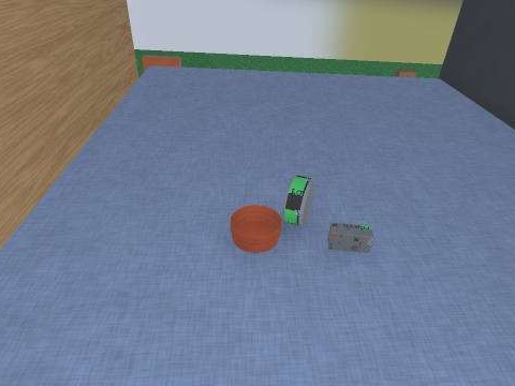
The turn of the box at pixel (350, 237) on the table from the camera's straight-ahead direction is 85 deg.
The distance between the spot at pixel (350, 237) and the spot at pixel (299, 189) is 11 centimeters.
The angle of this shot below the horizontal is 35 deg.
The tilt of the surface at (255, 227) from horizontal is 0 deg.
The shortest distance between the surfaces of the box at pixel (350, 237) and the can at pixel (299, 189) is 5 centimeters.
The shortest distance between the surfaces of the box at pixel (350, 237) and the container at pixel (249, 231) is 8 centimeters.
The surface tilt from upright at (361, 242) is 0 deg.
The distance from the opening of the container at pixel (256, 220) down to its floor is 3 centimeters.
